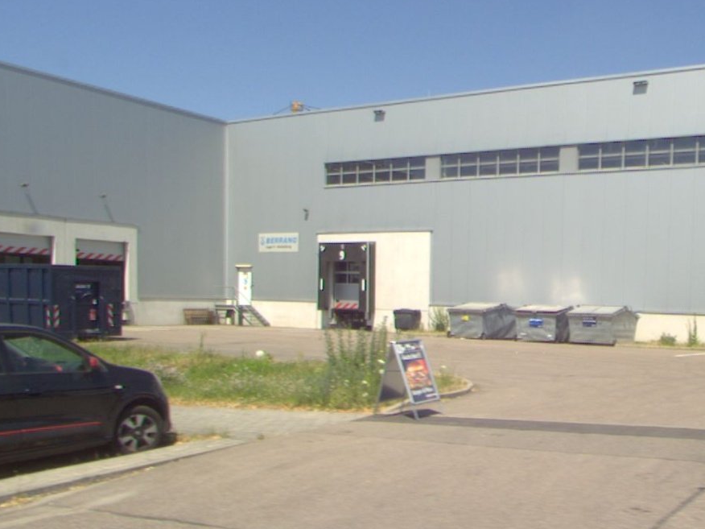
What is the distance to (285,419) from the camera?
1102cm

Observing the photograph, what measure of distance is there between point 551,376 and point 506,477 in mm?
9819

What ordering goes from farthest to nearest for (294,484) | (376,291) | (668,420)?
(376,291) → (668,420) → (294,484)

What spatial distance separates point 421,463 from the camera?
7578 mm

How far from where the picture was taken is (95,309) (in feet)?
95.8

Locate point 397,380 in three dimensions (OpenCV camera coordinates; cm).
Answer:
(68, 165, 1182)

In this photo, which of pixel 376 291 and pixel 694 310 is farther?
pixel 376 291

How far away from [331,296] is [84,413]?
3471cm

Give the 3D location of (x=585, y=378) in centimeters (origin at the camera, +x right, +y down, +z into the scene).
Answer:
(471, 220, 1544)

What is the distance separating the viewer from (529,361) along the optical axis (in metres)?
20.2

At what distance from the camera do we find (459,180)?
127ft

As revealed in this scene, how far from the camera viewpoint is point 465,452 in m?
8.03

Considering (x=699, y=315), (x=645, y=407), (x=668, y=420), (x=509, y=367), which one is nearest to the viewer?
(x=668, y=420)

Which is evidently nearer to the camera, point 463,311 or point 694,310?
point 694,310

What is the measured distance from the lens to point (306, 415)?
1155 cm

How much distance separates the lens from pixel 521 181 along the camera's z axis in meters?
36.5

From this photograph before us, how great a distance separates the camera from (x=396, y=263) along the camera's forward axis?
4106 cm

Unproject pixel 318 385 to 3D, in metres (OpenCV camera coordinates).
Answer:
(-0.53, 1.89, 13.14)

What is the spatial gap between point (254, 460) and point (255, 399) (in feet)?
16.3

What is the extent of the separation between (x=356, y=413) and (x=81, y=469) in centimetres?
401

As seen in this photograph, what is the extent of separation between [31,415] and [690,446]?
6721 millimetres

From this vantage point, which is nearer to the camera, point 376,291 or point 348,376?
point 348,376

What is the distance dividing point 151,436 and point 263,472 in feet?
8.03
